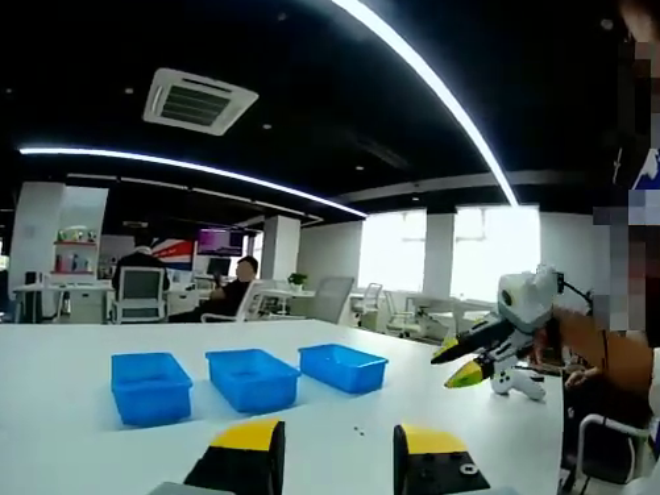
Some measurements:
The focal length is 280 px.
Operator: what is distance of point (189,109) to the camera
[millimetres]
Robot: 2125 millimetres
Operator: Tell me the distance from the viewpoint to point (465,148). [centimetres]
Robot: 301.1 centimetres
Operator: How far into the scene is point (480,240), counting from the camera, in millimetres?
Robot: 3914 millimetres
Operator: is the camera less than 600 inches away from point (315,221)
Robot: yes
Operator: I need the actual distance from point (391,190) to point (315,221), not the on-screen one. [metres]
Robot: 1.806 metres
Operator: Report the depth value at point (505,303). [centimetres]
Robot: 32.0 centimetres
